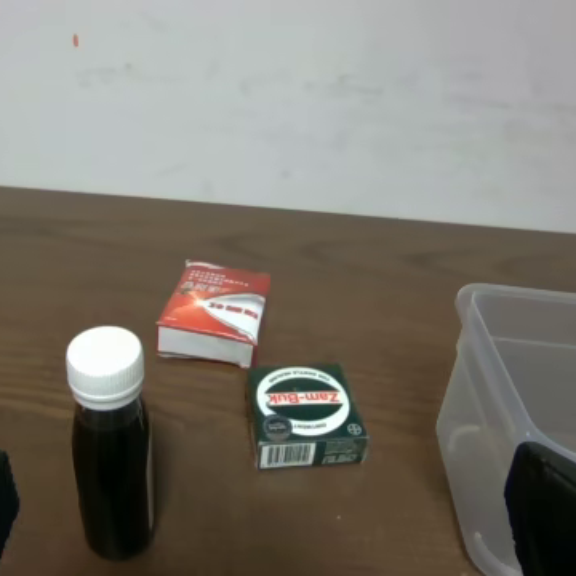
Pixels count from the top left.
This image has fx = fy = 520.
| forward fingertip travel left to the bottle | 9 centimetres |
| jaw tip to the dark green Zam-Buk box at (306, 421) distance | 21 centimetres |
| the bottle left/right of gripper | Left |
